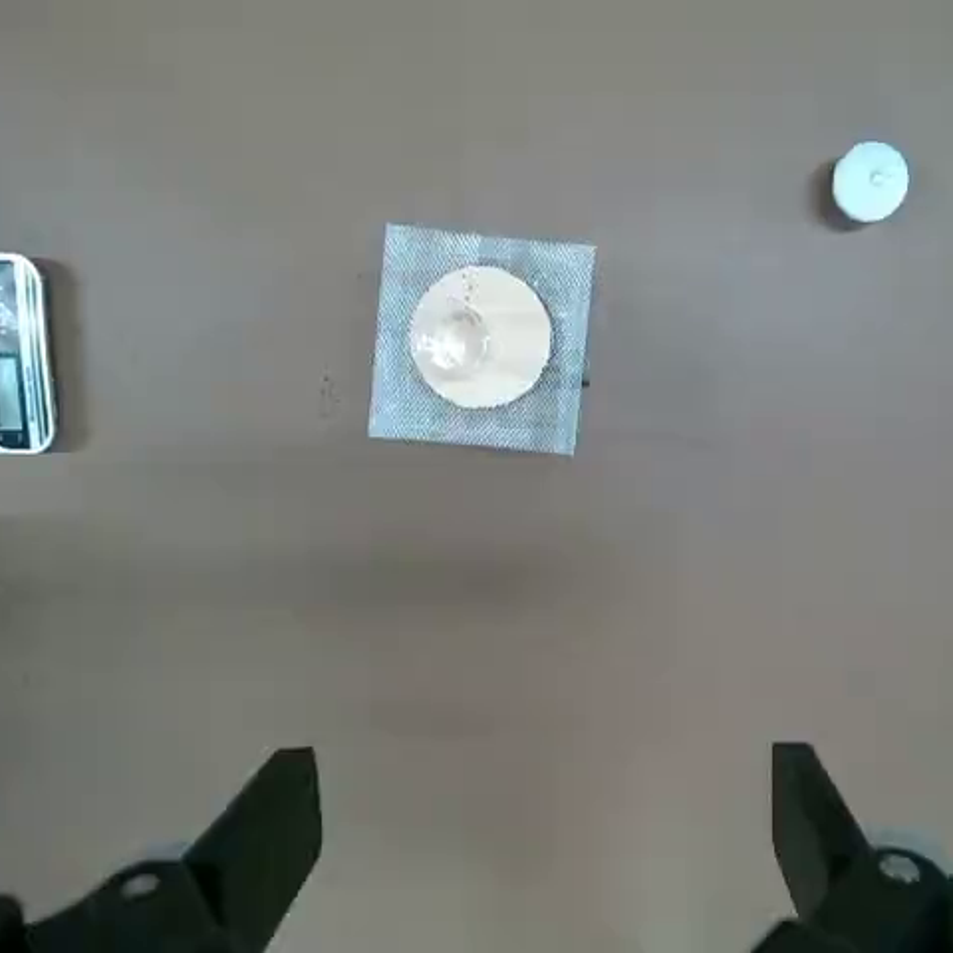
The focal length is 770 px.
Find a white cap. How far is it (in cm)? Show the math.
Pixel: (872, 177)
Edges: (842, 210), (899, 153)
Span in pixels = sqrt((899 - 842)**2 + (210 - 153)**2) = 81 px
True span ~ 5.2 cm
Depth = focal length * true span / span in pixels = 770 * 5.2 / 81 = 49.4 cm
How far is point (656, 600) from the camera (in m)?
0.61
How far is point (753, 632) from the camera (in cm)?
61.5
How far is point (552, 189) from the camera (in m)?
0.57
